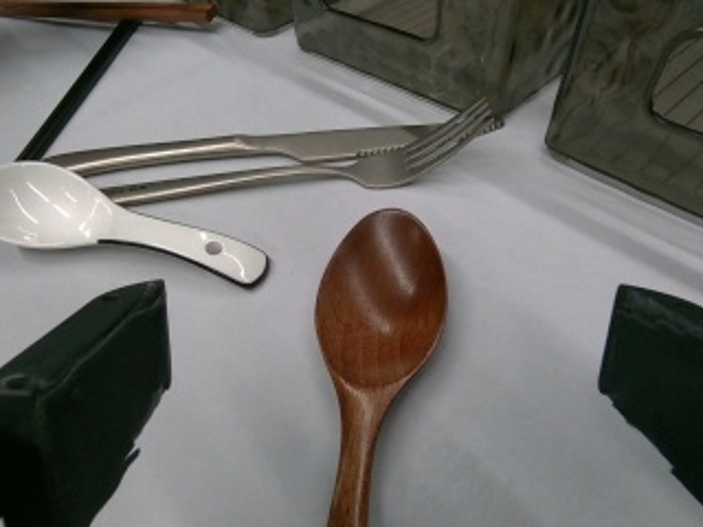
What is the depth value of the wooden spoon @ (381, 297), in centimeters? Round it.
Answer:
15
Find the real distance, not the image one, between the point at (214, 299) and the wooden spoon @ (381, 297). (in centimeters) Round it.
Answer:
6
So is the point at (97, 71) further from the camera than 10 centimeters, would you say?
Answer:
yes
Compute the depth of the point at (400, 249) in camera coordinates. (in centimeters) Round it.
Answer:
16
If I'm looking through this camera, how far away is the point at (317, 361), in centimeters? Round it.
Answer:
15
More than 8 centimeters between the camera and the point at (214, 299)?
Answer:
yes
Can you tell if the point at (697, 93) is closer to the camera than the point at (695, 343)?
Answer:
no
